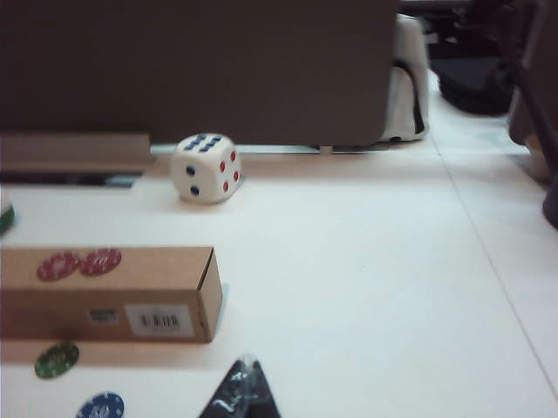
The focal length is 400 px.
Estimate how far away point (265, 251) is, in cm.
49.9
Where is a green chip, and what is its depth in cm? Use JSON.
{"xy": [57, 359], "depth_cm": 37.8}
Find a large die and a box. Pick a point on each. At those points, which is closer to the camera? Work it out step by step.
Large die: at (207, 168), depth ≈ 56.7 cm
Box: at (105, 300), depth ≈ 36.6 cm
Comparison: 36.6 < 56.7
Answer: box
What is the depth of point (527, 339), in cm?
36.7
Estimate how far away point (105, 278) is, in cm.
37.2
